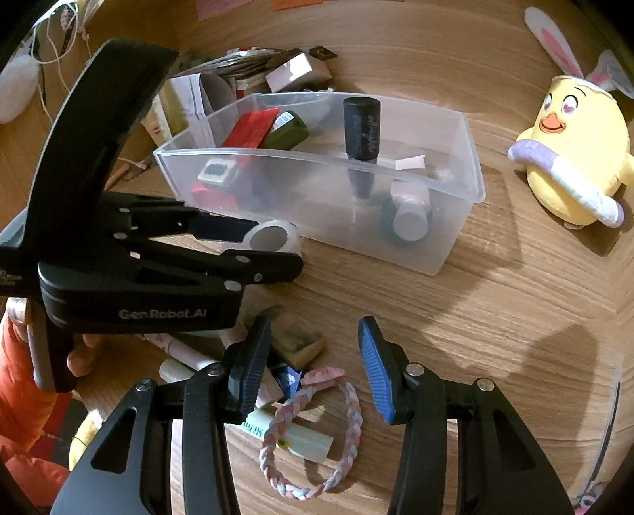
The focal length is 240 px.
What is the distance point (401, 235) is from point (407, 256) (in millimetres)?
20

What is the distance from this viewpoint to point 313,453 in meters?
0.088

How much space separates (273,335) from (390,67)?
0.370 meters

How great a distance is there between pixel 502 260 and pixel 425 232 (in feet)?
0.304

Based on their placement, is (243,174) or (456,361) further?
(243,174)

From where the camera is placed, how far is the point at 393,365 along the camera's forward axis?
0.079 metres

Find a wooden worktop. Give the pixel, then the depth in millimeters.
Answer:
(495,316), 128 millimeters

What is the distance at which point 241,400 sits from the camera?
6.6 cm

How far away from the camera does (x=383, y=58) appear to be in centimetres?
24.8

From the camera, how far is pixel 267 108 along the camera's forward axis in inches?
10.40

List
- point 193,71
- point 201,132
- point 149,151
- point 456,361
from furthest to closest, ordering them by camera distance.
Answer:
1. point 149,151
2. point 193,71
3. point 201,132
4. point 456,361

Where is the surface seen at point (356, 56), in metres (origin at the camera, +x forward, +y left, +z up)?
(0.263, -0.065, 0.306)

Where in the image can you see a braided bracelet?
(345, 435)

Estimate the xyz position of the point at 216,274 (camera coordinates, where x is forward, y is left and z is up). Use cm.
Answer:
(10.5, 4.4, -0.5)

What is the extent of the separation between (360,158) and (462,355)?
150 millimetres

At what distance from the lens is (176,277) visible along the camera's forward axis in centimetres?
8.1

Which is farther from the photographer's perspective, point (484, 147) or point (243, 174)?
point (484, 147)

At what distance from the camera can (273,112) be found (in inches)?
9.27

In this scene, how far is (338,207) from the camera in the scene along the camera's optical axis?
0.147 meters
